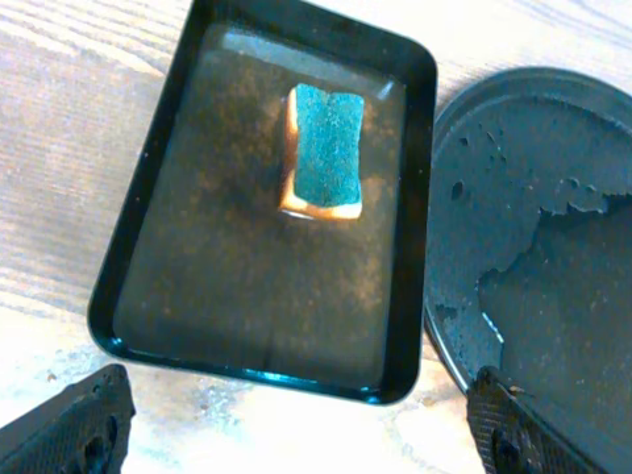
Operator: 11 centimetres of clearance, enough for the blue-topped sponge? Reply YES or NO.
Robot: YES
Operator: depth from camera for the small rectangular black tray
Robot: approximately 27.4 centimetres
